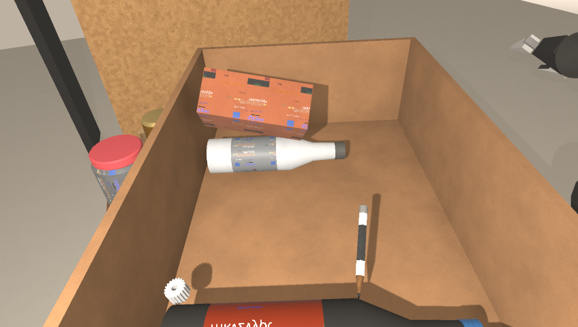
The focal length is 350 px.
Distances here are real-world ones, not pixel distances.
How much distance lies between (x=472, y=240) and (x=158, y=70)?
31.45 inches

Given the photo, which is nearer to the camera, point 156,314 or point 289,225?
point 156,314

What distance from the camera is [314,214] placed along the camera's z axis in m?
0.531

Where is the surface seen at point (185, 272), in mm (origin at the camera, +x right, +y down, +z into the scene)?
(-136, 142, 459)

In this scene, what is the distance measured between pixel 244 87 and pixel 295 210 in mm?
199

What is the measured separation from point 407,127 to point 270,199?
12.19 inches

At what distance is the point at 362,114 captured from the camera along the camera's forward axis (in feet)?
2.389

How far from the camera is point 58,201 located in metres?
1.910

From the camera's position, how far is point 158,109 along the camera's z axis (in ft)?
1.777

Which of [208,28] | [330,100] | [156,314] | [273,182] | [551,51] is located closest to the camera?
[156,314]

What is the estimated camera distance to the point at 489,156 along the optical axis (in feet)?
1.296

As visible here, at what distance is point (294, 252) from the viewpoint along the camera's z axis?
47.6 cm

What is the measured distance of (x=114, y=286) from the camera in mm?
303

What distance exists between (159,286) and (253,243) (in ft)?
0.446

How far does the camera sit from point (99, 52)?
0.829 meters

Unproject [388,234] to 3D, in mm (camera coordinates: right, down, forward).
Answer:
(139, 99, 494)

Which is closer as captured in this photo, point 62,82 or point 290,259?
point 290,259
